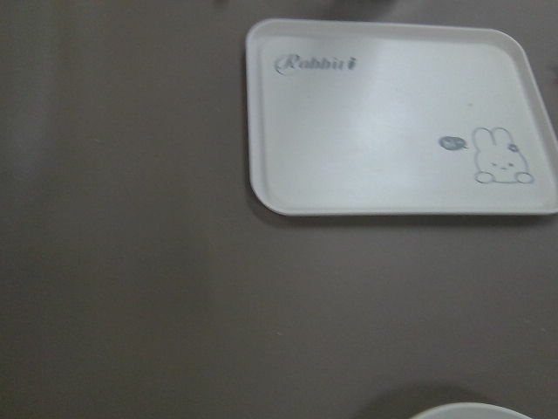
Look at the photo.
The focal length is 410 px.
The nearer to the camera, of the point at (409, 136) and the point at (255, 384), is the point at (255, 384).
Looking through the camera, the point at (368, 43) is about 0.45m away.
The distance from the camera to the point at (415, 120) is 0.42m.
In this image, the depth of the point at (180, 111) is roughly 0.40m.
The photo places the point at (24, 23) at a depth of 0.43m.
